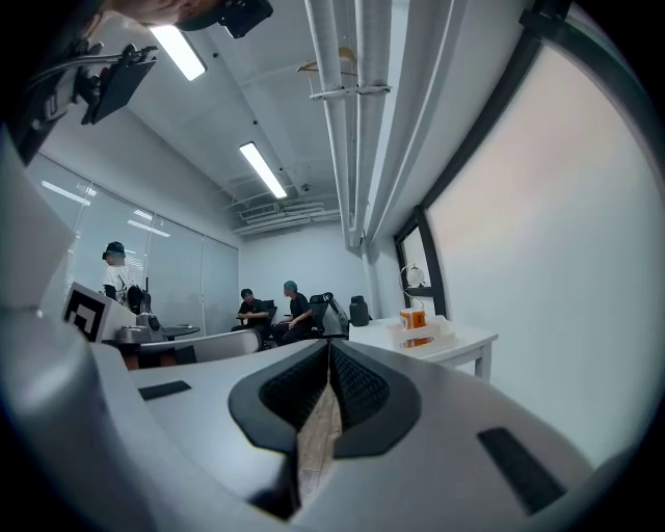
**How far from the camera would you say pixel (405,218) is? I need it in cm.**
179.5 cm or so.

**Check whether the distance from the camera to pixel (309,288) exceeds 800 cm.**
No.

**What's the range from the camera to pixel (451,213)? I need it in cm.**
106.6 cm.

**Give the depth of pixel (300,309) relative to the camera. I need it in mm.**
2684 mm.

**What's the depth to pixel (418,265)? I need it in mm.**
Pixel (418,265) sits about 1841 mm away.

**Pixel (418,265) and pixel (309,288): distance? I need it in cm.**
I'd say 237.0 cm.

